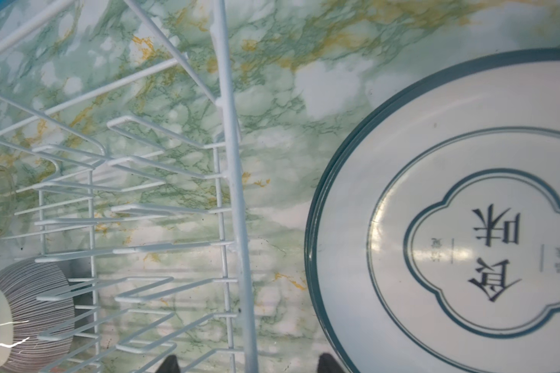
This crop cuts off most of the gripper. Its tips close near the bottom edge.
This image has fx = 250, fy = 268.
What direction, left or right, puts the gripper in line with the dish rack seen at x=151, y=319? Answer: Left, that's it.
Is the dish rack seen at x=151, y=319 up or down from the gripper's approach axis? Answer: It's down.
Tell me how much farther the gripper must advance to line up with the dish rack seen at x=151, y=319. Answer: 12.5 cm more.
